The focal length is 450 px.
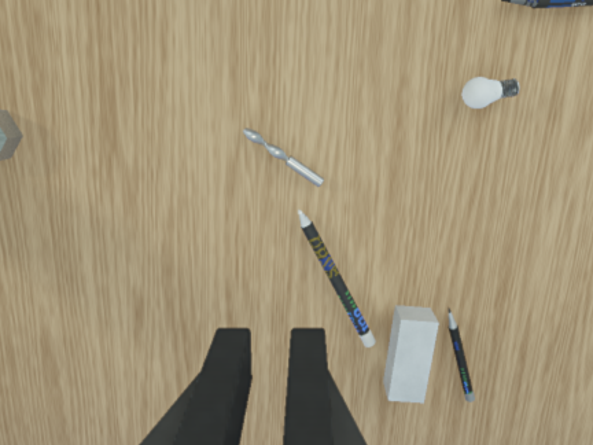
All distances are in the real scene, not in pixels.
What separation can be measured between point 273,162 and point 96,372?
259mm

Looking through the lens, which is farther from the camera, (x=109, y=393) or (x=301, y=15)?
(x=109, y=393)

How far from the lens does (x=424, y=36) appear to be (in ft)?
1.101

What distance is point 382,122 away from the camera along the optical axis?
356mm

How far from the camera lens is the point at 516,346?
412 millimetres

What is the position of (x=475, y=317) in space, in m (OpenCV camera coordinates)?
(0.164, 0.087, 0.405)

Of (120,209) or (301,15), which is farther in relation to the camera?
(120,209)

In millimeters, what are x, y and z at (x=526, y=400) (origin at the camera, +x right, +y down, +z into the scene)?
(223, 172, 429)

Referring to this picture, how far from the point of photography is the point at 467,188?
370 millimetres

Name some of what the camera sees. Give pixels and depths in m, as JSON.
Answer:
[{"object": "bulb", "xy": [487, 91], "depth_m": 0.324}, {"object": "pen", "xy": [336, 280], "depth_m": 0.385}, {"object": "nut", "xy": [2, 129], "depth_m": 0.345}, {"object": "block", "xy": [409, 353], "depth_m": 0.387}]

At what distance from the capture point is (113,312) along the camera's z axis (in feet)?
1.346

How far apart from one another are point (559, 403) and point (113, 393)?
1.406ft

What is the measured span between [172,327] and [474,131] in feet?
1.029

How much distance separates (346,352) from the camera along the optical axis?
41.8cm

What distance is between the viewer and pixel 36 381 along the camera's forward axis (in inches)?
17.04

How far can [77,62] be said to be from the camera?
0.348 metres
